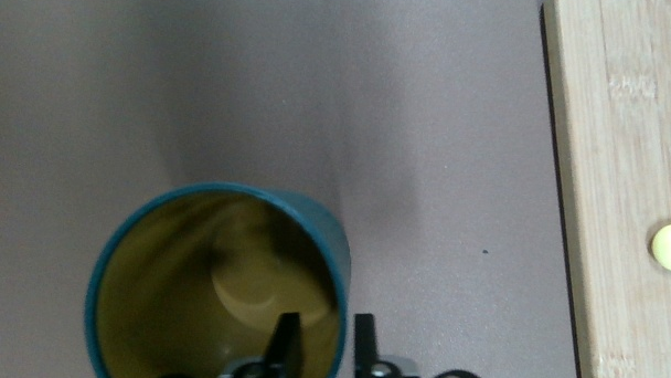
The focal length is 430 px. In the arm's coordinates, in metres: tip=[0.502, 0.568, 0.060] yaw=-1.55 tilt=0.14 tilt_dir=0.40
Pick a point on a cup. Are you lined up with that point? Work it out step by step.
Cup: pixel (211, 290)
Spot straight below the gripper: (334, 313)
Error right in the picture ≈ -0.061 m
Error up in the picture ≈ 0.007 m
Picture right, in the arm's axes = (cos(yaw), sin(yaw)) = (cos(-1.55), sin(-1.55)) = (0.021, -1.000)
Picture up, in the arm's axes = (-sin(yaw), cos(yaw)) = (1.000, 0.021)
Move = error right * picture right + error up * picture up = -0.061 * (0.021, -1.000) + 0.007 * (1.000, 0.021) = (0.006, 0.061) m
Target = tip + move = (0.502, 0.568) + (0.006, 0.061) = (0.508, 0.629) m
Length of the move = sqrt(0.006^2 + 0.061^2) = 0.061 m
Lined up (within 0.02 m)? 0.061 >= 0.02, so no
